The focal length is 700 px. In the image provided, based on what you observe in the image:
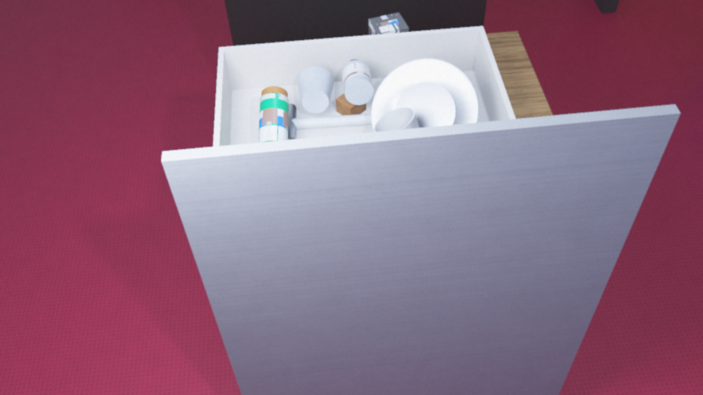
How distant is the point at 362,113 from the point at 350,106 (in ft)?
0.160

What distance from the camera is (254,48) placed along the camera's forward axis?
1581mm

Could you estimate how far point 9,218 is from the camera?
2345mm

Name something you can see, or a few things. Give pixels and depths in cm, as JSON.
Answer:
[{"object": "jar", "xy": [273, 114], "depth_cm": 145.5}, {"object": "cup", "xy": [315, 88], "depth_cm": 152.5}, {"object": "bottle", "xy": [357, 82], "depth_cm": 150.8}]

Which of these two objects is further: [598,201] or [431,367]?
[431,367]

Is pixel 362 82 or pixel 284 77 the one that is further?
pixel 284 77

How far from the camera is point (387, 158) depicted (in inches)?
41.68

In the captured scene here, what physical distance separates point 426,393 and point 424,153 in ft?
2.717

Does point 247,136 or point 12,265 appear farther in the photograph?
point 12,265

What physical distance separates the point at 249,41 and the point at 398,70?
0.795 metres

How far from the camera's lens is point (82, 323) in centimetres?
207.1

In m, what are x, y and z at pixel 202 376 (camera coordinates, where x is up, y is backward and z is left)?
(-0.496, -1.946, 0.413)

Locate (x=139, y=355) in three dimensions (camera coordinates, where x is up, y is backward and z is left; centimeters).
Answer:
(-44.8, -199.5, 60.2)

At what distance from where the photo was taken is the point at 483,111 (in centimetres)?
158.7

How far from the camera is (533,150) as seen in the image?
3.530 feet

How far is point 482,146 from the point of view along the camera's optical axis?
3.472 feet

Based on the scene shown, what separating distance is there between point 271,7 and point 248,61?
0.499 metres

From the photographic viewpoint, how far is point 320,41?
158.4 centimetres
